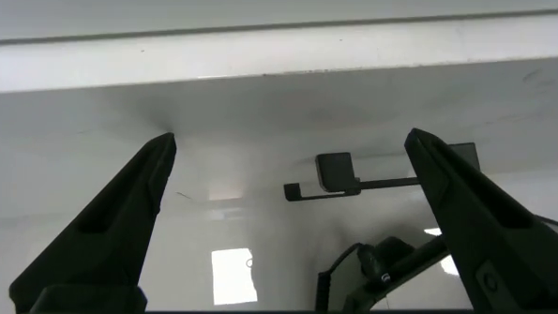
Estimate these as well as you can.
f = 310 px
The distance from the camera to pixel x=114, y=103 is 10 centimeters.
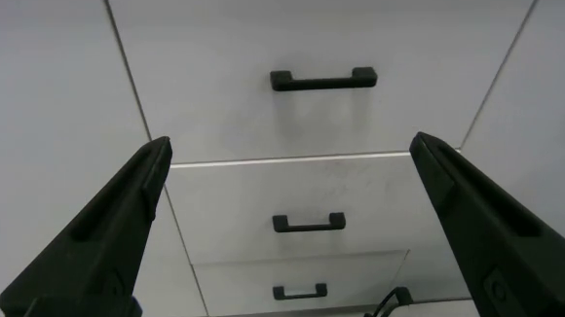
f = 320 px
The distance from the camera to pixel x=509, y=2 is 29 centimeters.
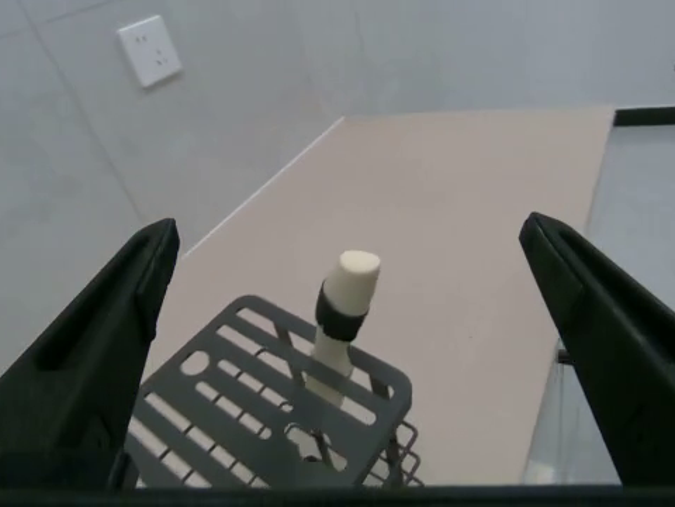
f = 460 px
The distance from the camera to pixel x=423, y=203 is 80 centimeters.
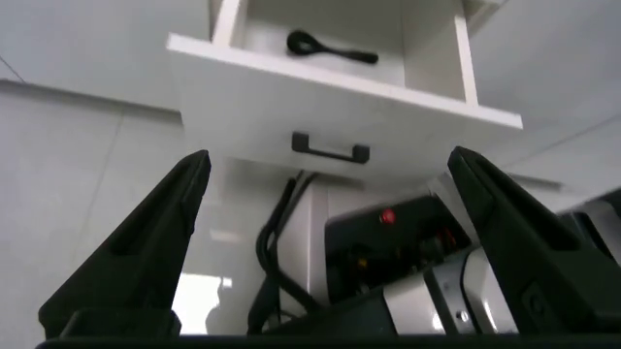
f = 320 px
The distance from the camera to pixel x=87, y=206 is 68 centimeters.
